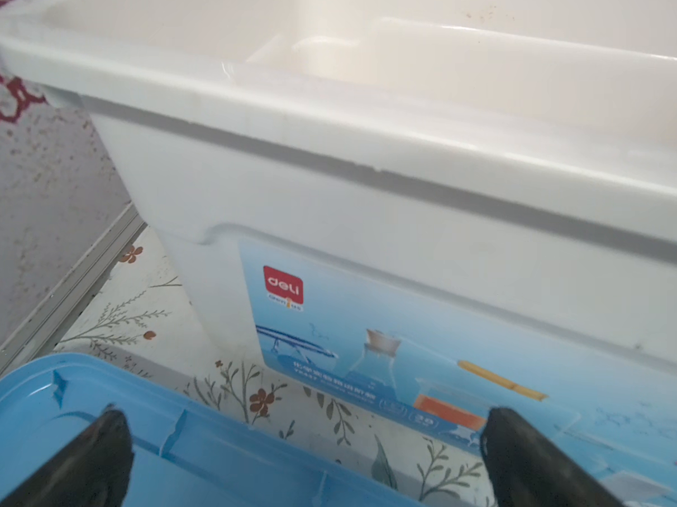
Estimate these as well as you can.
**Looking at this frame, how far are the fingertips from the blue lid seen at <227, 490>?**
It measures 106 mm.

